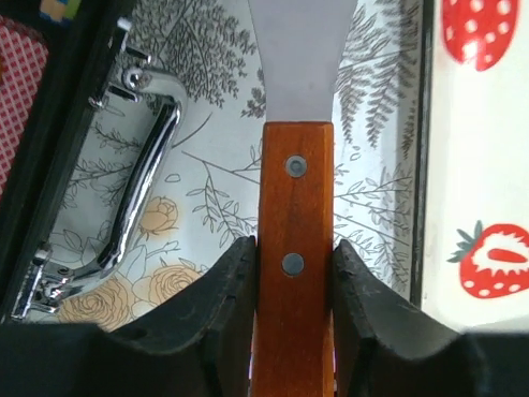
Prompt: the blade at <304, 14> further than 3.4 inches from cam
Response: yep

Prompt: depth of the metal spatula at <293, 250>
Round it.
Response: about 5 inches

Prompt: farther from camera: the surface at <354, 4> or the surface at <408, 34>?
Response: the surface at <408, 34>

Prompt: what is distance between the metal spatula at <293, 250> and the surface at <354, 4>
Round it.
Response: about 3 inches

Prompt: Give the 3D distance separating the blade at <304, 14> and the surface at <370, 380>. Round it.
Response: about 4 inches

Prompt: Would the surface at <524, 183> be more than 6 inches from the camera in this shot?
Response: yep

